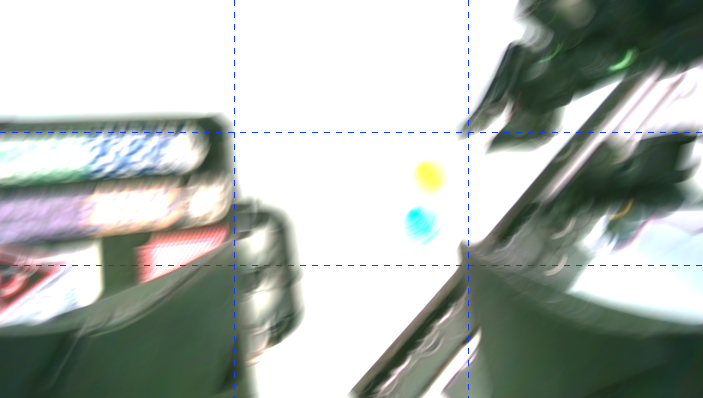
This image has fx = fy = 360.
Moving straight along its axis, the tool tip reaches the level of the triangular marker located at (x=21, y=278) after 5.2cm.
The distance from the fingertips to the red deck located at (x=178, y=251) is 23.6cm.
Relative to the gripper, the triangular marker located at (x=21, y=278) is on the left.
